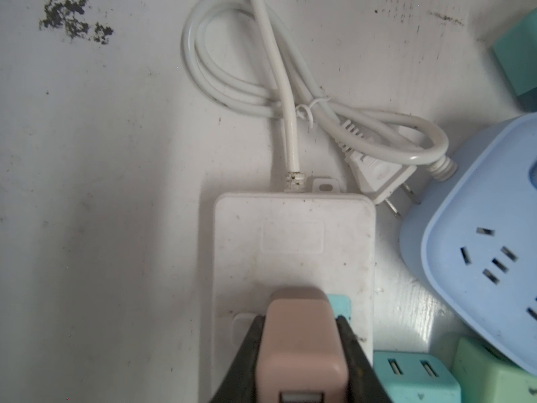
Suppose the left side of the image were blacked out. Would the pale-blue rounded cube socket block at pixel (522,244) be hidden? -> no
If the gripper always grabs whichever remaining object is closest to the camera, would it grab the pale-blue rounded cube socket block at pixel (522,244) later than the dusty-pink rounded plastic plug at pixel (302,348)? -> yes
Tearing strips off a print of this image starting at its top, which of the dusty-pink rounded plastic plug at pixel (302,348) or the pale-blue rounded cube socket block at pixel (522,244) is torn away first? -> the pale-blue rounded cube socket block
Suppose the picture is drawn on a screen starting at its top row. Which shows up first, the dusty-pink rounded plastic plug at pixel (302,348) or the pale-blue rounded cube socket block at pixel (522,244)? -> the pale-blue rounded cube socket block
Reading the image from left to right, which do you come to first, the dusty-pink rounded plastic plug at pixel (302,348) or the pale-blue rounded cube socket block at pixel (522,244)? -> the dusty-pink rounded plastic plug
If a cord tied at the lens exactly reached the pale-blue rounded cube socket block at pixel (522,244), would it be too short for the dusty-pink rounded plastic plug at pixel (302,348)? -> no
